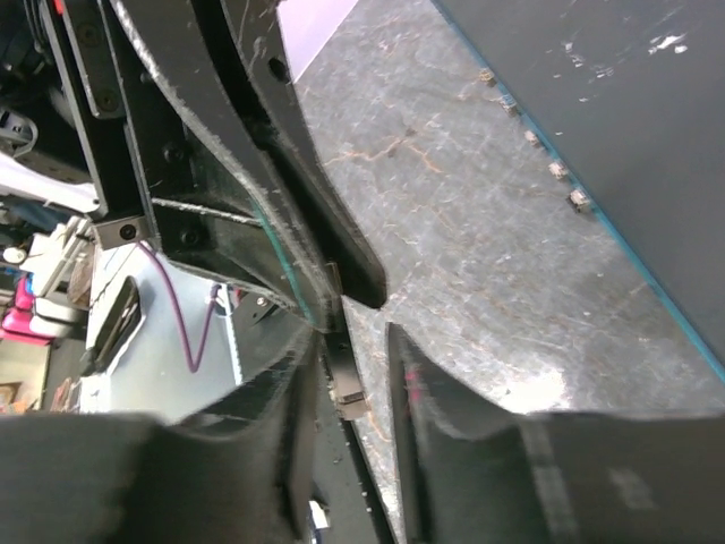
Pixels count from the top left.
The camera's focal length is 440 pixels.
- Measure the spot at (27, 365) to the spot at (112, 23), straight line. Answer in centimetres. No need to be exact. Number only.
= 452
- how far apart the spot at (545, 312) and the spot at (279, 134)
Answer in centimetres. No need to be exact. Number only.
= 23
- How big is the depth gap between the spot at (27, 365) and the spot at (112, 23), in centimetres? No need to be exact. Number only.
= 353
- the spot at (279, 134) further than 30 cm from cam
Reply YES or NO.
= NO
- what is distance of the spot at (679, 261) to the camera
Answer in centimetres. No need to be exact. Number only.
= 21
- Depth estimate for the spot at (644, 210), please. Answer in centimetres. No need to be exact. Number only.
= 23
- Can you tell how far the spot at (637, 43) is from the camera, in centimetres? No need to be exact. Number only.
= 26
